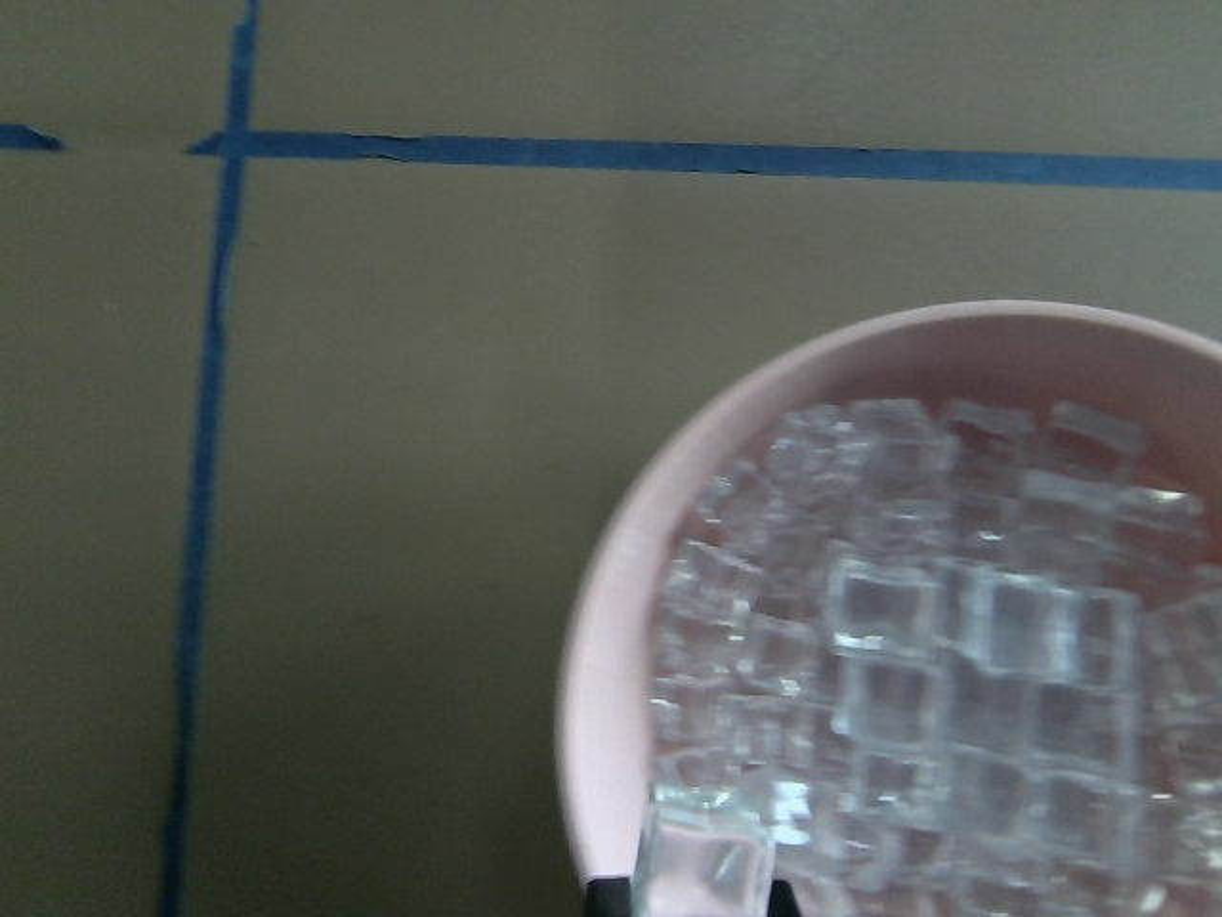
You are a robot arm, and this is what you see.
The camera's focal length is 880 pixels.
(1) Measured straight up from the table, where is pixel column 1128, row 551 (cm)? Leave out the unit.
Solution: 5.3
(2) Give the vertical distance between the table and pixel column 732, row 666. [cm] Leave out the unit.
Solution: 4.9
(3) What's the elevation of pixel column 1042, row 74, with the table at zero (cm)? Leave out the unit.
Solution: 0.0
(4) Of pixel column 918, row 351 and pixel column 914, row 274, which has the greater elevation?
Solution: pixel column 918, row 351
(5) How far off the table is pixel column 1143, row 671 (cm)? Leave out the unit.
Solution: 5.5
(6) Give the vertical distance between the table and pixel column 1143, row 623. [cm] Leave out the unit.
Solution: 5.4
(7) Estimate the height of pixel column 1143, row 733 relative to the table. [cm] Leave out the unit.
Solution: 5.6
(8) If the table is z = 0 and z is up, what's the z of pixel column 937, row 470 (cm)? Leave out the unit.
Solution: 5.5
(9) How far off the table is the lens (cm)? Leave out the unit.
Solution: 30.4
